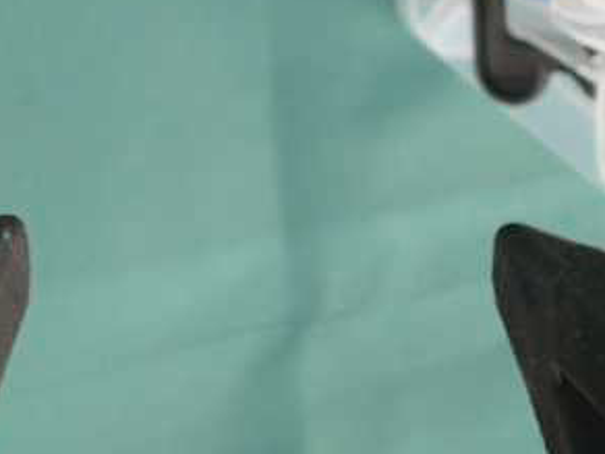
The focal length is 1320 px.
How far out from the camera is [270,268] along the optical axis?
47.7 centimetres

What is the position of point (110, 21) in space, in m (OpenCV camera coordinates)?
(-0.062, -0.066, 0.422)

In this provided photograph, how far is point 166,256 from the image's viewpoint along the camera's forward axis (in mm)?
462

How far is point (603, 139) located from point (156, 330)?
0.682ft

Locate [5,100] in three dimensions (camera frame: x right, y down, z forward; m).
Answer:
(-0.096, -0.041, 0.421)

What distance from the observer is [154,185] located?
0.45m

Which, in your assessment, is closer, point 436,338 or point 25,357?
point 25,357

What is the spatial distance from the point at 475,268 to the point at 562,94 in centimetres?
15.6

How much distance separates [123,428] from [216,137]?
116mm

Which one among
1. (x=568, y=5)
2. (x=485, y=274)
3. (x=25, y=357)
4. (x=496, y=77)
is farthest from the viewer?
(x=485, y=274)

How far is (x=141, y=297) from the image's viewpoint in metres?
0.47

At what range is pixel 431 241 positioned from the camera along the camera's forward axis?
1.624 ft

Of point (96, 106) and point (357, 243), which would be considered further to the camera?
point (357, 243)

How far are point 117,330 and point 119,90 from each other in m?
0.09

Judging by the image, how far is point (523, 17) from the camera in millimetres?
357

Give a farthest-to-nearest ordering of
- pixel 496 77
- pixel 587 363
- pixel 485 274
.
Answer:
pixel 485 274 > pixel 496 77 > pixel 587 363

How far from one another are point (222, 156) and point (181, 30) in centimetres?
4.8

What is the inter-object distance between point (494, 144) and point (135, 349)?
0.15m

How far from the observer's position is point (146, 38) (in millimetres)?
428

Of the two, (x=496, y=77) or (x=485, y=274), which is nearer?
(x=496, y=77)

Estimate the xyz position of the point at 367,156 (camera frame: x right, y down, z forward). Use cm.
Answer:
(2.3, -2.5, 47.2)

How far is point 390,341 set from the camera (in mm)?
507

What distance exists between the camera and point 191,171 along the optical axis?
17.79 inches
